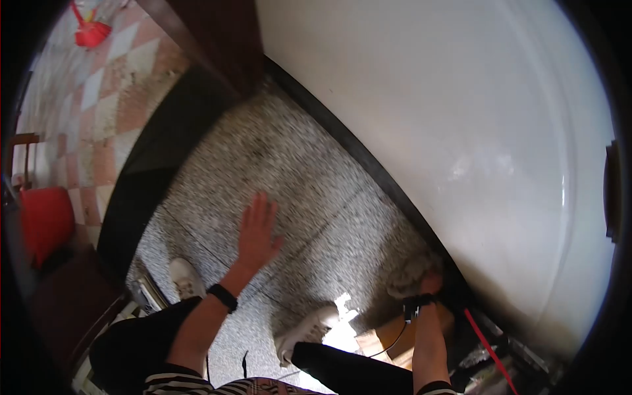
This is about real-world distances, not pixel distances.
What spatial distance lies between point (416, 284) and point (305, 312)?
1.073 ft

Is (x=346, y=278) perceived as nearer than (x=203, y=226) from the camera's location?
No

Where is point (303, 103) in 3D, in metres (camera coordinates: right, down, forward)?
(-0.019, -0.198, 0.419)

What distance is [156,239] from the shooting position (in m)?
0.426

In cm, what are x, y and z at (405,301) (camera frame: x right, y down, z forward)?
(24.9, 28.9, 44.0)

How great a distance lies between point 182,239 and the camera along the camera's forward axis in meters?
0.440

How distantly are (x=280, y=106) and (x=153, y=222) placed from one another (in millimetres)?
447

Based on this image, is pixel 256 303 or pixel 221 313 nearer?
pixel 221 313

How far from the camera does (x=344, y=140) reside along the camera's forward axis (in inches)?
17.46

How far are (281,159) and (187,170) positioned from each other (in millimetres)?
229

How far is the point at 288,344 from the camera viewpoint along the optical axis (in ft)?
1.460

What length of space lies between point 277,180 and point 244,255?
6.93 inches

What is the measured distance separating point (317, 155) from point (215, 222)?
0.943 ft

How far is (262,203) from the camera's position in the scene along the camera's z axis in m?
0.429

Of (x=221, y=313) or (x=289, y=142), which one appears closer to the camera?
(x=221, y=313)

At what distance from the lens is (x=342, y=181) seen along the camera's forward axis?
0.458 m

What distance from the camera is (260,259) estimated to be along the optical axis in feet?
1.234

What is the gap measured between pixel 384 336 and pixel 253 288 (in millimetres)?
406

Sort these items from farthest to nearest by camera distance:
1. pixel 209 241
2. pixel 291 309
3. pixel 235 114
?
1. pixel 291 309
2. pixel 209 241
3. pixel 235 114

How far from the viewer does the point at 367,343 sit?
515 mm

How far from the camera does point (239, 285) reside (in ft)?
1.069

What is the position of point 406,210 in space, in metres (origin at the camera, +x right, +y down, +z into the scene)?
(0.250, 0.048, 0.492)

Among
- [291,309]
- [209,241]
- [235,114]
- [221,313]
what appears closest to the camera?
[221,313]
